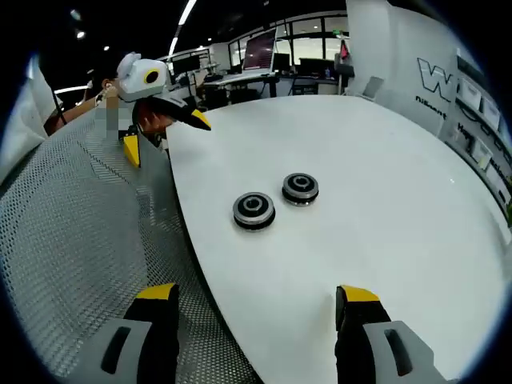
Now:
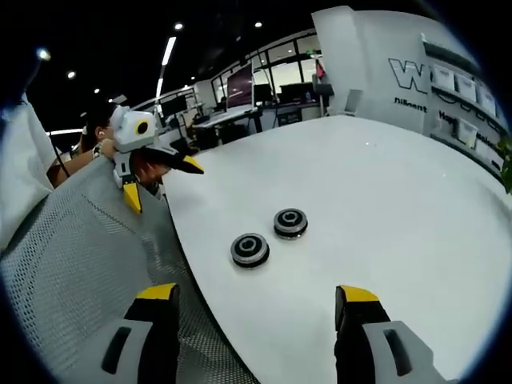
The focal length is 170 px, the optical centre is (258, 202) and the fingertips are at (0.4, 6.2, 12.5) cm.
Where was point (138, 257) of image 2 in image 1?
[130, 208]
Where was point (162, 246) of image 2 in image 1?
[158, 200]
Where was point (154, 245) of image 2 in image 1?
[150, 199]
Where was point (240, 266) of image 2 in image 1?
[241, 227]
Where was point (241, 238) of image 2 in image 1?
[246, 195]
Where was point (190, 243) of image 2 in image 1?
[188, 198]
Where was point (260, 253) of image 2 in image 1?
[264, 215]
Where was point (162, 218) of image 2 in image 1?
[162, 170]
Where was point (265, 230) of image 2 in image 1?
[272, 192]
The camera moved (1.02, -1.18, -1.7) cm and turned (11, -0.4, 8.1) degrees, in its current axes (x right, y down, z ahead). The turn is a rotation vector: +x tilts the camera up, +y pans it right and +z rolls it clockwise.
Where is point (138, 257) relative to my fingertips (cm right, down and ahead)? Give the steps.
In image 1: (130, 208)
Lens distortion: too large to triangulate
Depth by eye ~ 17.1 cm
Right of the camera ~ -15.5 cm
Down from the camera ~ 7.0 cm
Offset = (right, down, depth) - fingertips = (-15.5, 7.0, 17.1) - (0.4, 6.2, 12.5) = (-15.9, 0.8, 4.6) cm
Is that point where the fingertips would close? no
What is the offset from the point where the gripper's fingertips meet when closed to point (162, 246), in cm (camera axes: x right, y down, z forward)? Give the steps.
In image 1: (158, 200)
Lens distortion: too large to triangulate
Depth by eye ~ 22.0 cm
Right of the camera ~ -14.4 cm
Down from the camera ~ 6.5 cm
Offset = (right, down, depth) - fingertips = (-14.4, 6.5, 22.0) - (0.4, 6.2, 12.5) = (-14.8, 0.3, 9.5) cm
Is that point where the fingertips would close? no
